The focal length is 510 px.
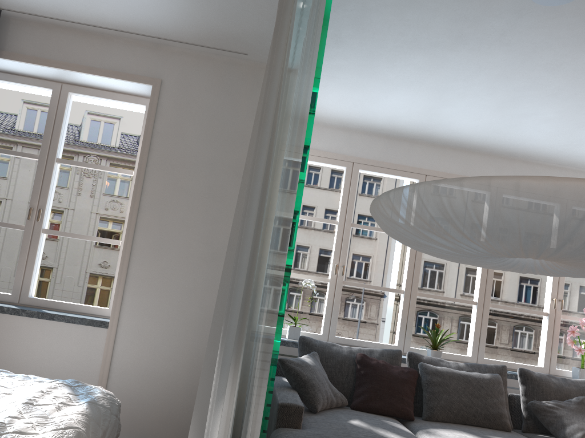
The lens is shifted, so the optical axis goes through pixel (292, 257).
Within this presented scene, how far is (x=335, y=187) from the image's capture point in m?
60.8

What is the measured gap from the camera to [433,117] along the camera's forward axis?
13.5 ft

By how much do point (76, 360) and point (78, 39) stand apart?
2.23m

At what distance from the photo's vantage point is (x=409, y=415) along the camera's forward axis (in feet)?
11.6

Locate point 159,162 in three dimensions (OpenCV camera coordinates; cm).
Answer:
(-93, -66, 353)

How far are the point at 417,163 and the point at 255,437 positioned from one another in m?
4.27

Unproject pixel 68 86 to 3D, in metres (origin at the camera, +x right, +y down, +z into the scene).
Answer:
(-1.66, -1.26, 3.75)

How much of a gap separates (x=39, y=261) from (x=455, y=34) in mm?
42062

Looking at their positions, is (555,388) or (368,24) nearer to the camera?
(368,24)

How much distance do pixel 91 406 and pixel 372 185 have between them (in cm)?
5879

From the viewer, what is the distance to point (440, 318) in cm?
5236

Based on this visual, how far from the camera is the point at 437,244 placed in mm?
2162

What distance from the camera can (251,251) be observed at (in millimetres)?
1871

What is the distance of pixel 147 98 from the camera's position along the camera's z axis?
3.81 m

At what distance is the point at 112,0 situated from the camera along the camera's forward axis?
10.2 feet

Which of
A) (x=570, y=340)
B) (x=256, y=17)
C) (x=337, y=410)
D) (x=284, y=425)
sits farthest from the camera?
(x=570, y=340)

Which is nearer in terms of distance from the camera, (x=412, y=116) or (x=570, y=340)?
(x=412, y=116)

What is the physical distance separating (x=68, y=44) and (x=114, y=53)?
320 millimetres

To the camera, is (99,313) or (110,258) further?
(110,258)

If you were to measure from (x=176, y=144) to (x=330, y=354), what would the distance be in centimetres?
191

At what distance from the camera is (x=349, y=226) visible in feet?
15.0

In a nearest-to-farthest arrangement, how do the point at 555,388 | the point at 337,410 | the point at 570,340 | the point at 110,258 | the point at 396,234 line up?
the point at 396,234
the point at 337,410
the point at 555,388
the point at 570,340
the point at 110,258

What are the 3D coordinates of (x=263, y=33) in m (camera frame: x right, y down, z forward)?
(-0.19, -1.42, 3.21)
